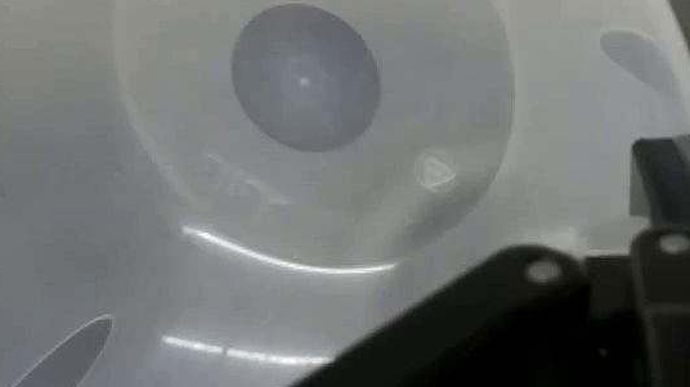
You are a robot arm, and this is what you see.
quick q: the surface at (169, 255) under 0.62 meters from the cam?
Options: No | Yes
Yes
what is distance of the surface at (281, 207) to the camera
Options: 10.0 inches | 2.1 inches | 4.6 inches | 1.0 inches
10.0 inches
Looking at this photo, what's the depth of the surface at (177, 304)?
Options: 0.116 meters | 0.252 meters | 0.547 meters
0.252 meters
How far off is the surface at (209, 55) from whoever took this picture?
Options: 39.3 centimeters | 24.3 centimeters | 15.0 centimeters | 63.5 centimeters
24.3 centimeters
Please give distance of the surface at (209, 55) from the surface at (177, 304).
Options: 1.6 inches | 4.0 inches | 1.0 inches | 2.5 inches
2.5 inches
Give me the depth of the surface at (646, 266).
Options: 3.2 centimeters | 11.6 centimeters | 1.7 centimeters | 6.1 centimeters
11.6 centimeters
